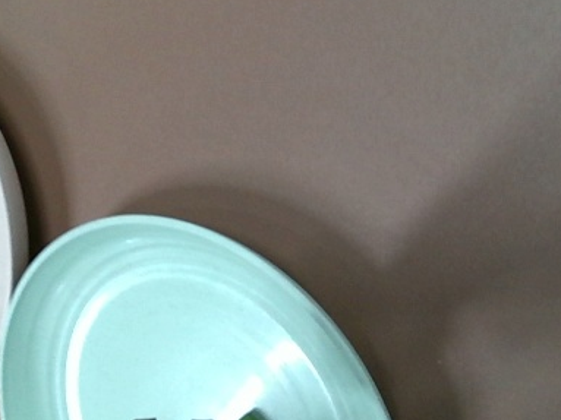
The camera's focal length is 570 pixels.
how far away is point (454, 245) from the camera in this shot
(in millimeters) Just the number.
185
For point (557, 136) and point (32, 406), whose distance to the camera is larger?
point (32, 406)
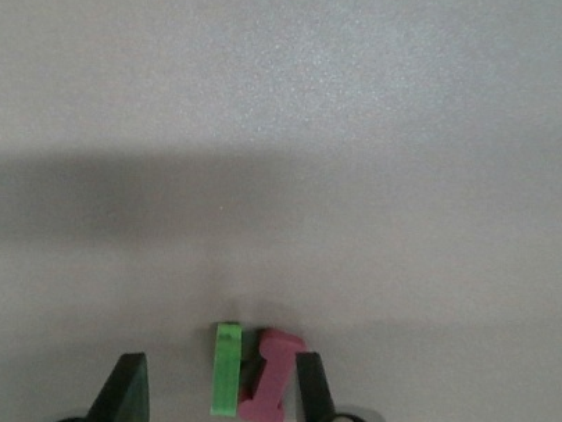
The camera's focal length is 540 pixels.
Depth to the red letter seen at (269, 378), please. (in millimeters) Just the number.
183
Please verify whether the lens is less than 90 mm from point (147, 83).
Nope.
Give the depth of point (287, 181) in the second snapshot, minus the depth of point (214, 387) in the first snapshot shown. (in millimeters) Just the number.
-46
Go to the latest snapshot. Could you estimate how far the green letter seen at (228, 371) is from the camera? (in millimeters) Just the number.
171
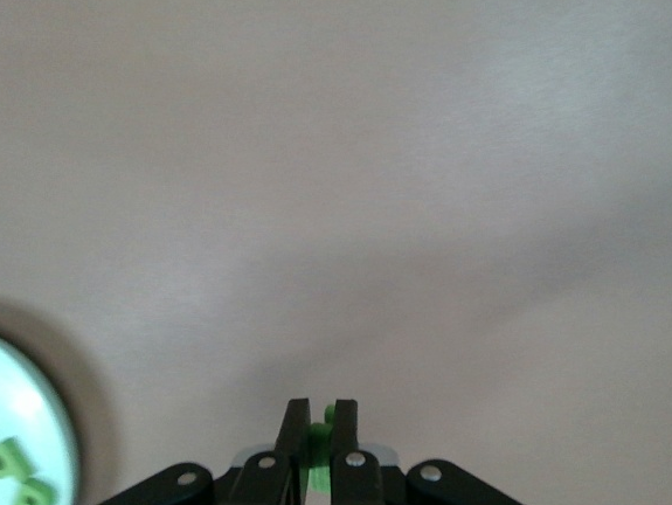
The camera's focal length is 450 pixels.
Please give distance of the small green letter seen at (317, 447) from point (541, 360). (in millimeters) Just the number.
168
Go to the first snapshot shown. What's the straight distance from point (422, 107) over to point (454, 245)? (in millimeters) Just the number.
44
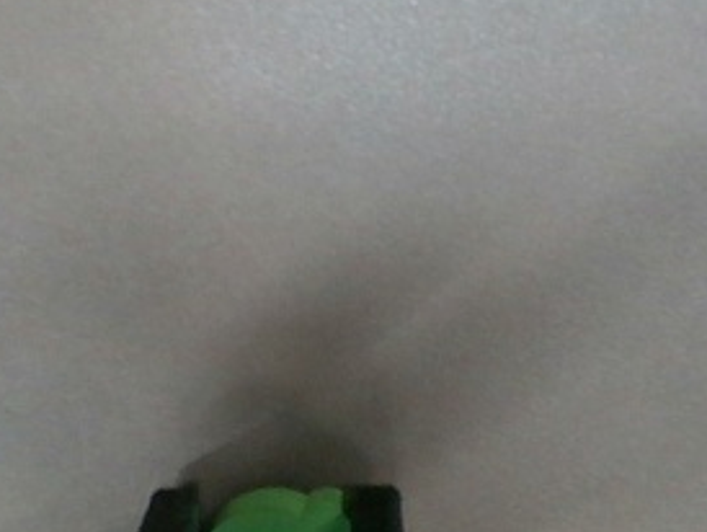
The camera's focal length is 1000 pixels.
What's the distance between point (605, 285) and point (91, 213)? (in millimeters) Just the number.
82
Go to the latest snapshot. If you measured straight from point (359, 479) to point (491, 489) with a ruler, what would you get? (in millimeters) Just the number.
21
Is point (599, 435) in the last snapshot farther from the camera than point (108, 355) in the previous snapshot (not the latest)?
Nope.
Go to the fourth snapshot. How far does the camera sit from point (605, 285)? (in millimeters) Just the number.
160
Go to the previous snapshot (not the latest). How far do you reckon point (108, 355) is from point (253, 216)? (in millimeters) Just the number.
141
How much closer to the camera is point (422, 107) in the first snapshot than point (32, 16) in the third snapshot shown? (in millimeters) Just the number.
102
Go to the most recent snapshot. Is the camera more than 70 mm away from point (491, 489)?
Yep.
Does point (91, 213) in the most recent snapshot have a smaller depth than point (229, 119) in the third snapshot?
Yep.
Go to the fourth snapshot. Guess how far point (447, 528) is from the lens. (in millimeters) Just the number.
166
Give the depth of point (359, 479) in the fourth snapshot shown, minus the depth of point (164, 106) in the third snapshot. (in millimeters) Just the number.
-114
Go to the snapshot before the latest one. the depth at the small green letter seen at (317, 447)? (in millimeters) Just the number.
141
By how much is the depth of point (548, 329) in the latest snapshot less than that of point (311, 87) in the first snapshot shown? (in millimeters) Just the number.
39
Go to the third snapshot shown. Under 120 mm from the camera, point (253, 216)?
Nope.
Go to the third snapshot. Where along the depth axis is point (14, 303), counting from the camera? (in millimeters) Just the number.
315
